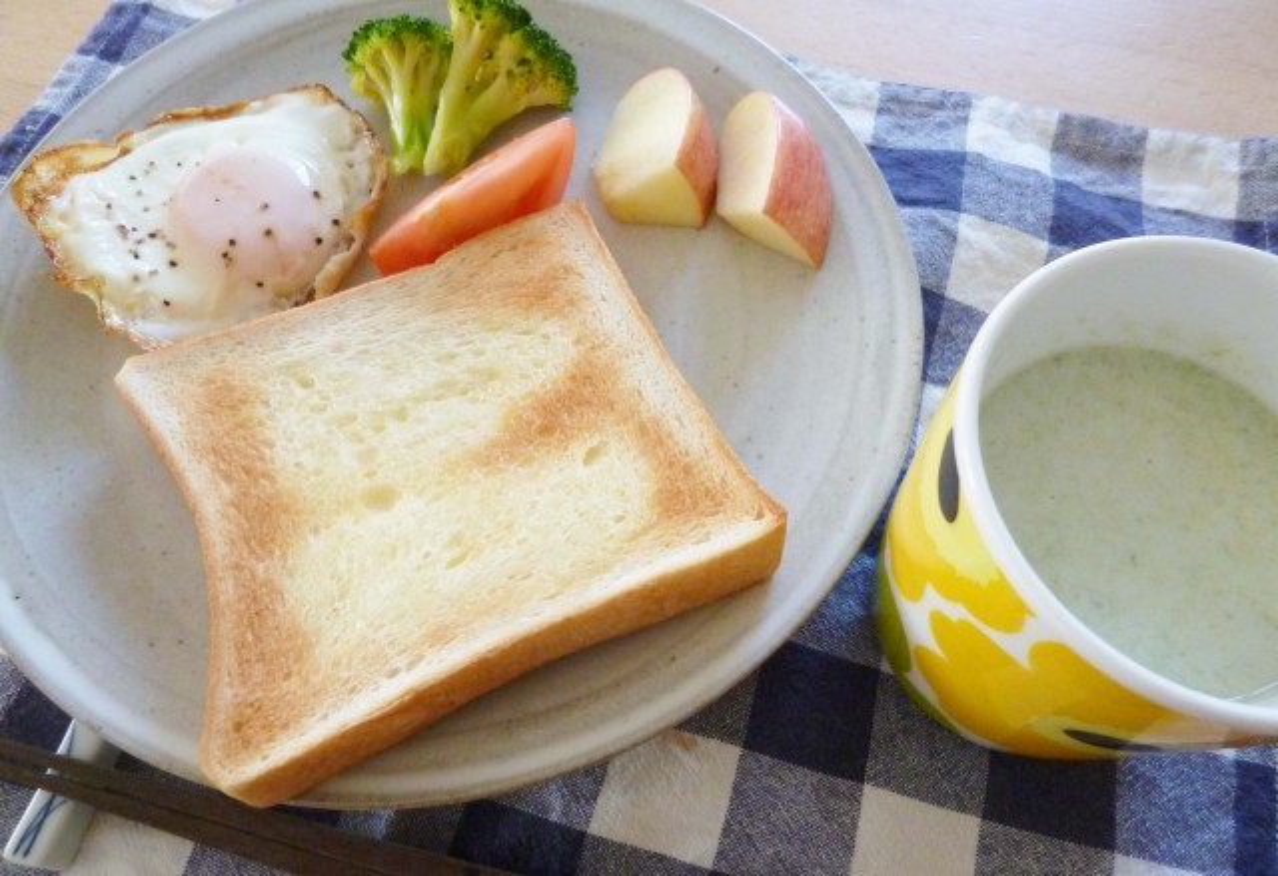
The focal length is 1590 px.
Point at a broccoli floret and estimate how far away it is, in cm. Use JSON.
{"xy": [402, 78], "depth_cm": 39.6}
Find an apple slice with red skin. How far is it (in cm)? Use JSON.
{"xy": [775, 178], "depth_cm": 37.0}
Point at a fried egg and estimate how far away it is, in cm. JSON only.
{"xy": [208, 210], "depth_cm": 38.4}
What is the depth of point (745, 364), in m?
0.37
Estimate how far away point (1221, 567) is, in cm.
30.1
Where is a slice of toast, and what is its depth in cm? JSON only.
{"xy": [440, 495], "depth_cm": 34.7}
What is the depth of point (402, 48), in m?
0.40
